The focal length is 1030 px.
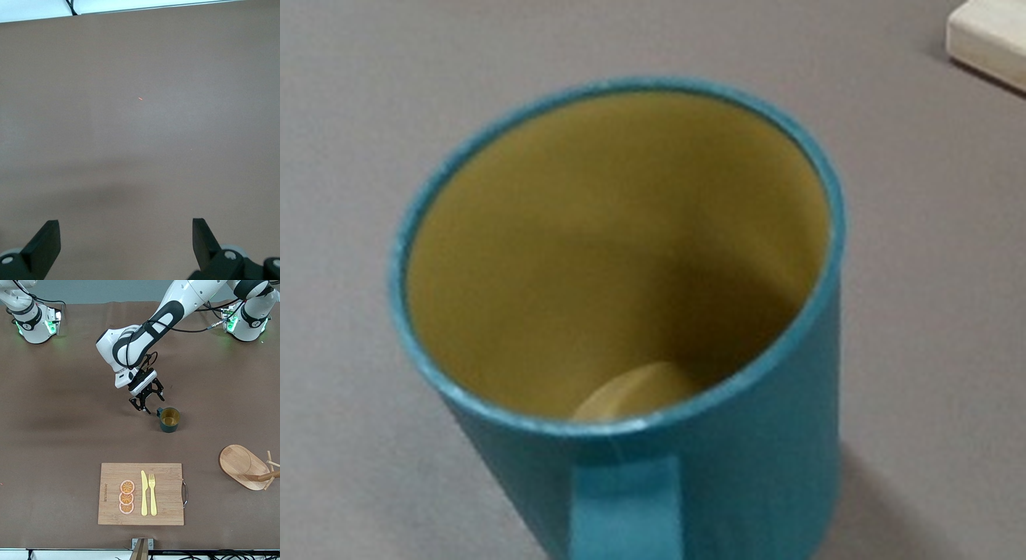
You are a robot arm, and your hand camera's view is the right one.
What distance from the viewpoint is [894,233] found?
0.988 feet

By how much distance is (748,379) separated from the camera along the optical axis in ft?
0.532

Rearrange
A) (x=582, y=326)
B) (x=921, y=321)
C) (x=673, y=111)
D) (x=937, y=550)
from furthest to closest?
(x=921, y=321) > (x=582, y=326) > (x=937, y=550) > (x=673, y=111)

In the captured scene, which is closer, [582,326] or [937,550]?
[937,550]

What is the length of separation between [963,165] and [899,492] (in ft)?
0.377

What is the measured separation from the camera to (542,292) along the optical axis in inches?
9.54

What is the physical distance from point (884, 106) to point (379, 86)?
18.5 centimetres

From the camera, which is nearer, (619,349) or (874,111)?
(619,349)

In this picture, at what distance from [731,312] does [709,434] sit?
9.6 cm

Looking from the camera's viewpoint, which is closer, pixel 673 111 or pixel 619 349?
pixel 673 111

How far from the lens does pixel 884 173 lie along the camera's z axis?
317mm

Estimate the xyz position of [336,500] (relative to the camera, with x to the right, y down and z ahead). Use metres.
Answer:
(-0.083, 0.058, 0.273)

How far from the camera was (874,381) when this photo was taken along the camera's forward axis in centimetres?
27.0

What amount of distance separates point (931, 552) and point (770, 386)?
97 millimetres

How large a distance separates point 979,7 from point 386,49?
0.219 metres

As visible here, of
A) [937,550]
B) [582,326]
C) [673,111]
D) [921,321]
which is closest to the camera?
[673,111]

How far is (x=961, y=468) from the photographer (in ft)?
0.818

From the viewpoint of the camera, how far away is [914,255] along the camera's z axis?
295 millimetres

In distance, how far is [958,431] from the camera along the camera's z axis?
256mm

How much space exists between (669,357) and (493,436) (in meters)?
0.111

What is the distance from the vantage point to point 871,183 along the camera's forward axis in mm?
315

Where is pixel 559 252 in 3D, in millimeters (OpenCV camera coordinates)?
(-21, -6, 239)

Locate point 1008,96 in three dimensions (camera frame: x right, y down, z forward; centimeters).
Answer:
(11.6, -6.0, 33.0)
